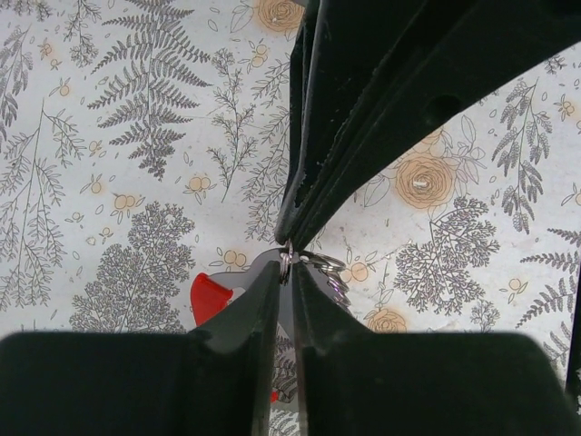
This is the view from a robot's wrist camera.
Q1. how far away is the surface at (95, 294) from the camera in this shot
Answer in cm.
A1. Looks like 25.8 centimeters.

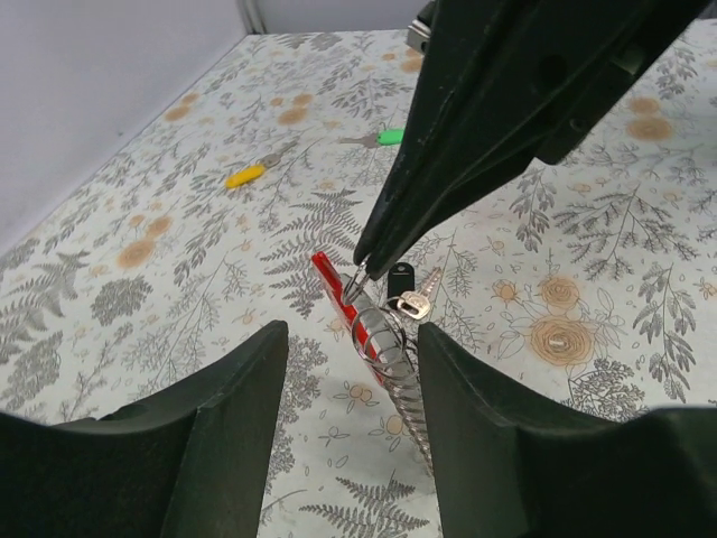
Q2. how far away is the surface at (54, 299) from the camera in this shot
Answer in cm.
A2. Looks like 43.3 centimeters.

